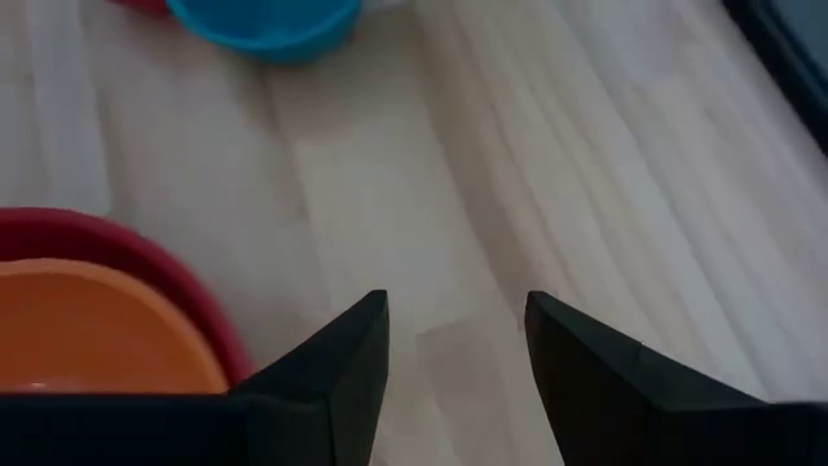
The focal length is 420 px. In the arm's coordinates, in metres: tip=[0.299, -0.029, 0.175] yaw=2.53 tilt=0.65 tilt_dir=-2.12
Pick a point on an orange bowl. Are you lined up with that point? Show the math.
Orange bowl: at (96, 335)
Spot straight below the gripper: (443, 340)
Gap right in the picture ≈ -0.186 m
Gap up in the picture ≈ -0.003 m
Picture right, in the arm's axes = (cos(yaw), sin(yaw)) = (cos(2.53), sin(2.53)) = (-0.819, 0.574)
Picture up, in the arm's axes = (-sin(yaw), cos(yaw)) = (-0.574, -0.819)
Move = gap right × picture right + gap up × picture up = -0.186 × (-0.819, 0.574) + (-0.003) × (-0.574, -0.819) = (0.154, -0.104) m
Target = tip + move = (0.299, -0.029) + (0.154, -0.104) = (0.453, -0.133) m
Length of the move = √(0.154² + (-0.104)²) = 0.186 m
Lined up (within 0.02 m)? 0.186 ≥ 0.02, so no
